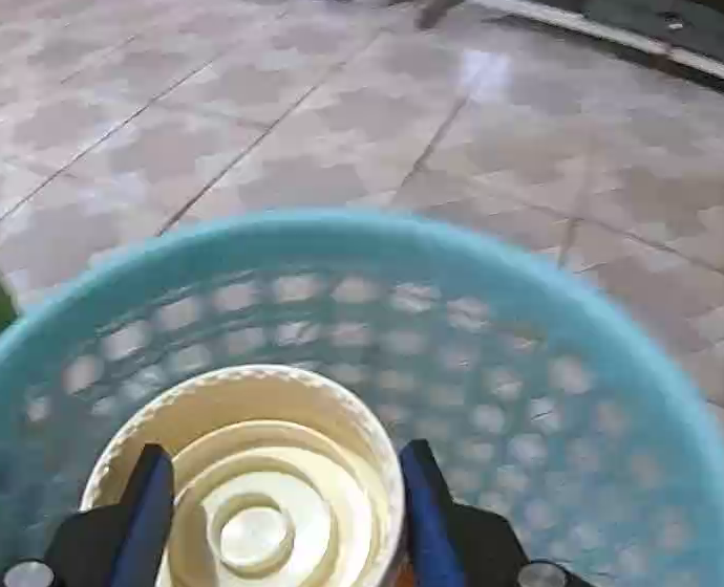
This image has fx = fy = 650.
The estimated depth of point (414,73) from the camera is 145.0 cm.
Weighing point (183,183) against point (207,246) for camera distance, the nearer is point (207,246).
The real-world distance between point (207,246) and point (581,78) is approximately 150.2 cm.
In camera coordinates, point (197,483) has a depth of 12.1 cm.
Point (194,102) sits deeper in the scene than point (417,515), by 122.0 cm.
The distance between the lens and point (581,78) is 150.0 cm.
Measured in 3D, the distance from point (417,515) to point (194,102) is 135.1 cm.
